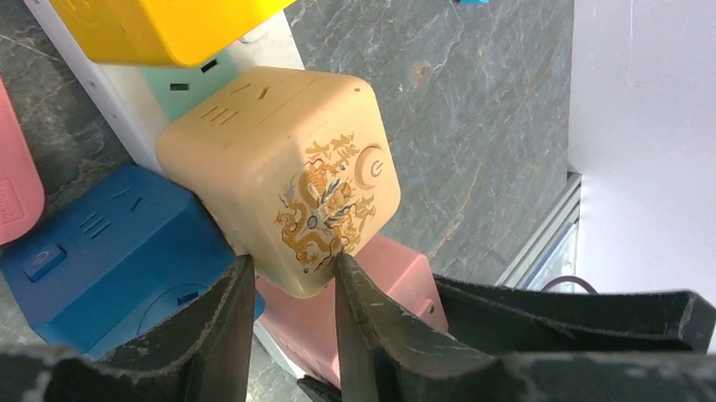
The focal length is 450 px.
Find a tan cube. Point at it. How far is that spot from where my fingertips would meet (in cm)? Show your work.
Where the fingertips would meet: at (292, 262), depth ~ 14.9 cm
Tan cube: at (277, 151), depth ~ 11.9 cm
Forward = object depth - fingertip depth = 11.9 - 14.9 = -3.0 cm
Right of the fingertips ~ -0.4 cm
Down from the fingertips ~ -3.3 cm
Total distance = sqrt(forward**2 + right**2 + down**2) = sqrt((-3.0)**2 + (-0.4)**2 + (-3.3)**2) = 4.5 cm
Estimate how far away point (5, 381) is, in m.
0.03
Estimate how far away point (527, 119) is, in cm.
43.0
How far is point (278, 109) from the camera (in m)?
0.13
